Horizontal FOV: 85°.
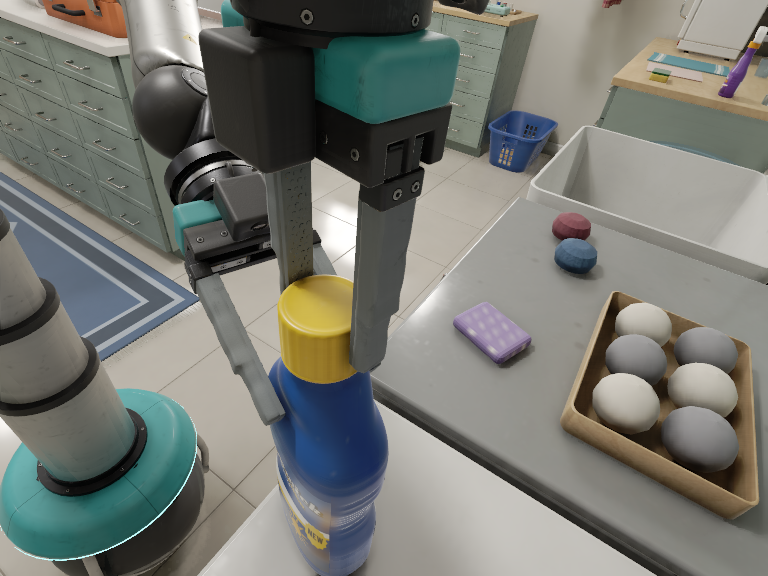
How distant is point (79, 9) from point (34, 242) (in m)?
1.08

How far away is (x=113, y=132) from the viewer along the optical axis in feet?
5.20

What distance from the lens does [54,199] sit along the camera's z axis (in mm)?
2256

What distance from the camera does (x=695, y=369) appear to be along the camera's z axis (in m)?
0.49

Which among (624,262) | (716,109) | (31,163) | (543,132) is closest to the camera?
(624,262)

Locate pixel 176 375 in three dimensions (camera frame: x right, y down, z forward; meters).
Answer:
(-0.732, 0.309, 1.493)

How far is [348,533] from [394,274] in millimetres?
227

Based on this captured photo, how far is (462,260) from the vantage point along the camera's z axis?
0.72m

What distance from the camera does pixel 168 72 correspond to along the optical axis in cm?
29.8

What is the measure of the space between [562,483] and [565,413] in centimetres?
7.5

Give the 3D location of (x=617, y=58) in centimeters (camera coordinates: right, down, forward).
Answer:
(157.1, -154.4, 284.8)

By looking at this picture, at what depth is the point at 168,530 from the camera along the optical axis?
931 millimetres

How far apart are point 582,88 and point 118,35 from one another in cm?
289.6

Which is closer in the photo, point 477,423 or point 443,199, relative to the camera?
point 477,423

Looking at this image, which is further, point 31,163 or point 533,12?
point 533,12

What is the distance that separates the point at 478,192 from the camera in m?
2.78

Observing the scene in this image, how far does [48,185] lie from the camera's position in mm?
2355

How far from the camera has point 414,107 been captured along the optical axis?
129mm

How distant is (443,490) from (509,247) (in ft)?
1.55

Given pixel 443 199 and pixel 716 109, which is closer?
pixel 716 109

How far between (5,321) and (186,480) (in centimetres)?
49.6

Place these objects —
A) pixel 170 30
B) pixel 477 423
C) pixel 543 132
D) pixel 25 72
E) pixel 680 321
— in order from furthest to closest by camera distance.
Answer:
pixel 543 132 > pixel 25 72 > pixel 680 321 > pixel 477 423 > pixel 170 30

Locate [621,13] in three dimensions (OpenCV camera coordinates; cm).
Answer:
(152.5, -176.3, 272.0)
